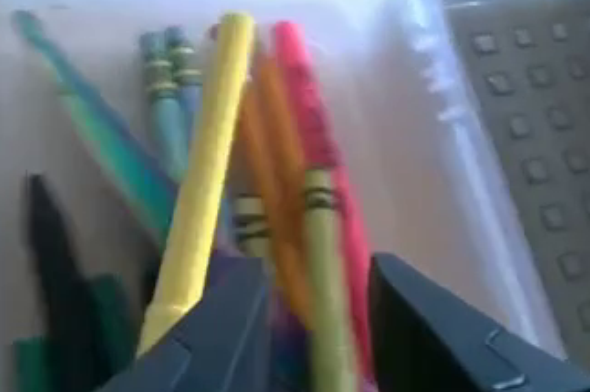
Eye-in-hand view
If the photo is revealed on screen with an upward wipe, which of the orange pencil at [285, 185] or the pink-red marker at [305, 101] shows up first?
the orange pencil
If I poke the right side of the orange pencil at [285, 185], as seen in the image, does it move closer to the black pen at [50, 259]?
yes
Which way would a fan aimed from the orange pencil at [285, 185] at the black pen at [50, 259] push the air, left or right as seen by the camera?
left
